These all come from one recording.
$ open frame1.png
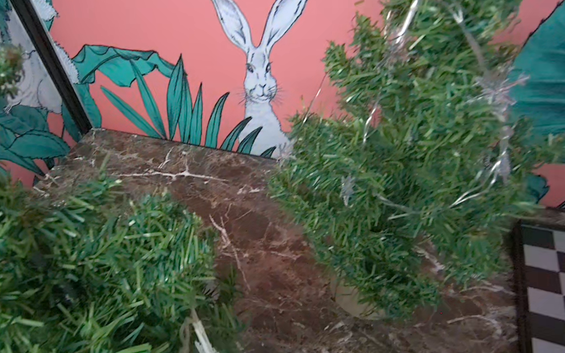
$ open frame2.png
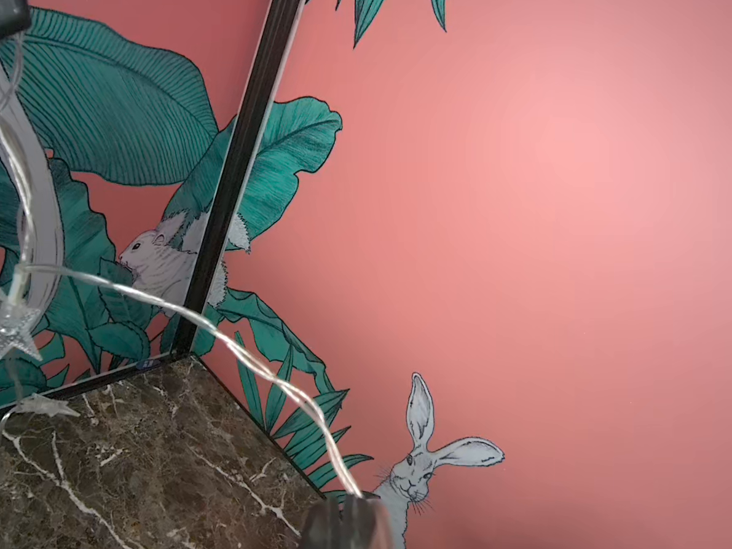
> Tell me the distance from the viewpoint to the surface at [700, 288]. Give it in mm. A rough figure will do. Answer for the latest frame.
491 mm
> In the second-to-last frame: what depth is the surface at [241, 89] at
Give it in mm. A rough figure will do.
671 mm
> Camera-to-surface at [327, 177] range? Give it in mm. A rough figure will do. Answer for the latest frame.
688 mm
